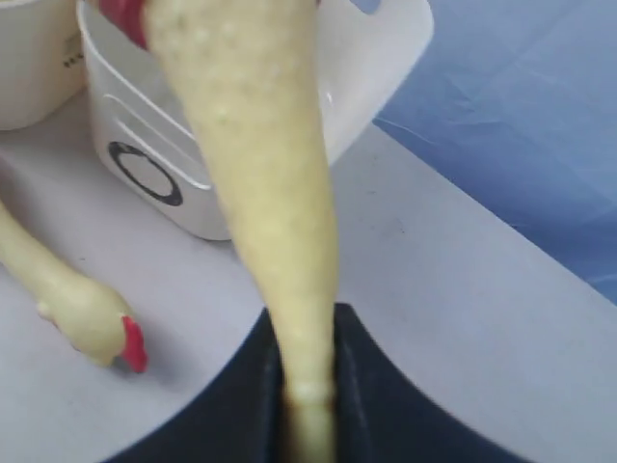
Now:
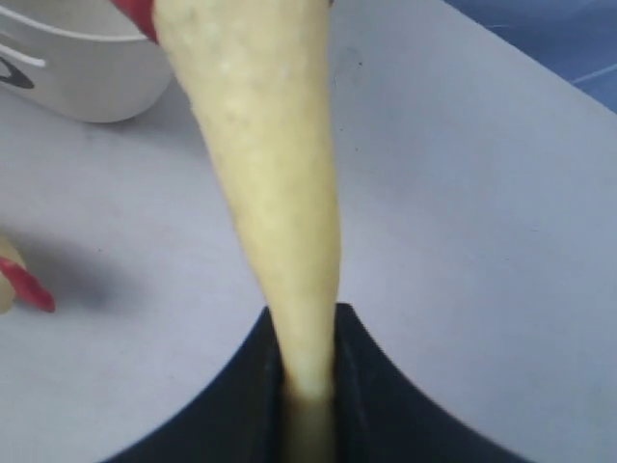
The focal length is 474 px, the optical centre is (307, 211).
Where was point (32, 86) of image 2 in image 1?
[179, 204]
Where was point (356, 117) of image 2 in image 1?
[396, 271]
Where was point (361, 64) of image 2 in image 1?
[404, 232]
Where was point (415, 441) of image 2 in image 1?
on the gripper
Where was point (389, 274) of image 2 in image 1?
hidden
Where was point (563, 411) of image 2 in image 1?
out of view
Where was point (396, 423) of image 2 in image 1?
on the gripper
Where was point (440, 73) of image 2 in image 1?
[467, 250]
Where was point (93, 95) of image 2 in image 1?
[220, 214]
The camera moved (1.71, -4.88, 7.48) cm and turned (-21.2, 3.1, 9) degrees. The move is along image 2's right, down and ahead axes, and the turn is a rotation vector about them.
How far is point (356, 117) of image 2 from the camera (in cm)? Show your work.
Same point in image 1: (396, 271)
Lens distortion: small
With the camera's turn undone = (396, 271) rotated by (21.2, -3.1, -9) degrees = (366, 81)
Shift in y = 81 - 117 = -36 px
Pixels from centre = 81 - 211 = -130 px
Depth = (focal length * move down - pixels from centre * move ahead) / shift = (474 * (-4.88) - (-130) * 7.48) / (-36) = (-2313.12 - (-972.4)) / (-36) = -1340.72 / (-36) = 37.2 cm
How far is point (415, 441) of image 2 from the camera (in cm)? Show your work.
Same point in image 1: it moves with the camera, so can't triangulate
Depth by eye: about 6.2 cm
